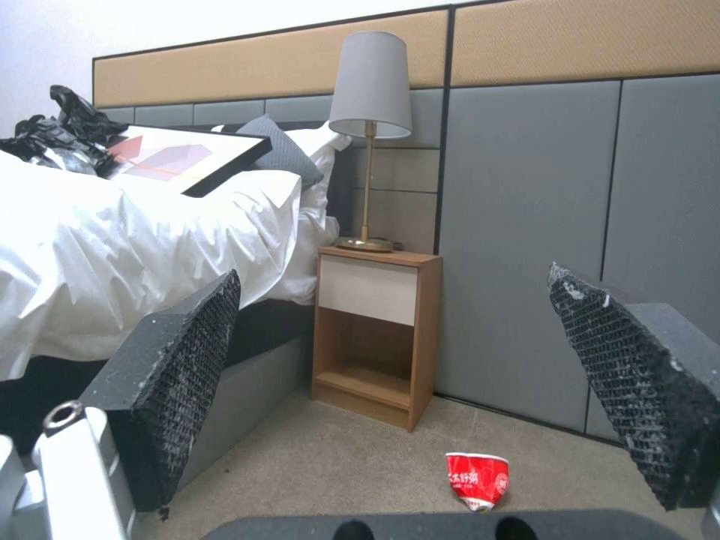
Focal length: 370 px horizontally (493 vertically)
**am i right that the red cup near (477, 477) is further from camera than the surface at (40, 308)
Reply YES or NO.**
YES

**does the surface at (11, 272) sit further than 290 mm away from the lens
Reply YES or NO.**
YES

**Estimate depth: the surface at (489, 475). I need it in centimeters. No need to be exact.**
It's 84 cm away.

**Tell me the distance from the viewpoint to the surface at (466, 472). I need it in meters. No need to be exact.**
About 0.84 m.

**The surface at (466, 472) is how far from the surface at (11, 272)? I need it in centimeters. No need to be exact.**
About 87 cm apart.

